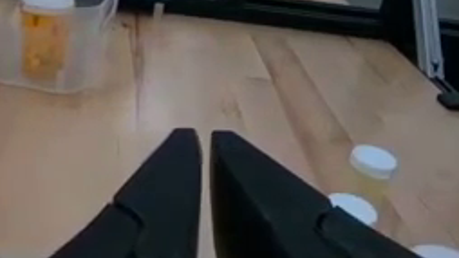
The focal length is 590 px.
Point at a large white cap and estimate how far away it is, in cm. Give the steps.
Position in the image: (374, 161)
Edges: (353, 151), (395, 171)
Size in pixels = √((395 - 353)² + (171 - 151)²) = 47 px
Actual size ≈ 2.7 cm
Distance from the camera = focal length · actual size / size in pixels = 590 · 2.7 / 47 = 33.9 cm
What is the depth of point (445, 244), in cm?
39.9
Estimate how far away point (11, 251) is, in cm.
33.2
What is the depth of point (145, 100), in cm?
53.1
